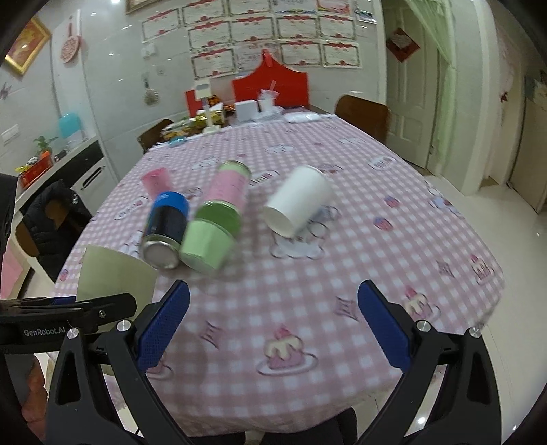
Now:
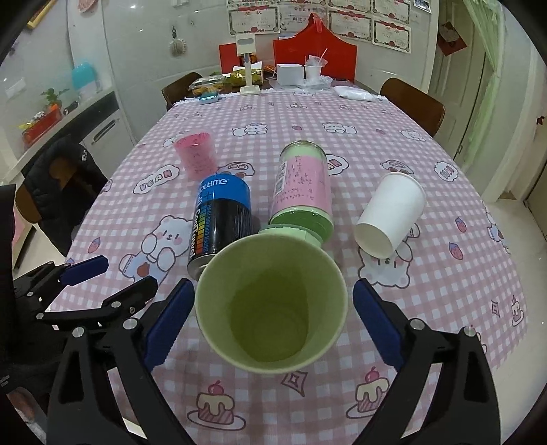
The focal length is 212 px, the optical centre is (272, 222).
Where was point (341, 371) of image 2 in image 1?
[251, 327]
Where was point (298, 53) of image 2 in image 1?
[254, 89]
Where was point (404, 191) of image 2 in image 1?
[304, 179]
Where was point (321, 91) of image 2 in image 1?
[272, 121]
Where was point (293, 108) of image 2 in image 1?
[243, 140]
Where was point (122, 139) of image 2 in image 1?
[108, 185]
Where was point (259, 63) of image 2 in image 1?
[220, 105]
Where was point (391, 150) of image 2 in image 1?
[324, 157]
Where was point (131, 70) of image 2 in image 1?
[112, 119]
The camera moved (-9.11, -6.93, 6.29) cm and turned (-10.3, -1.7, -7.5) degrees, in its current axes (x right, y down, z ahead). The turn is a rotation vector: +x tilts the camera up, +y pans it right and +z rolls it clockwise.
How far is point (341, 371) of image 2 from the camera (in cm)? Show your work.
In image 1: (251, 327)
Lens distortion: too large to triangulate
Depth ≈ 15.2 cm
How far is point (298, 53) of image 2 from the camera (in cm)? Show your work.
In image 1: (254, 89)
Lens distortion: too large to triangulate
Depth ≈ 77.4 cm
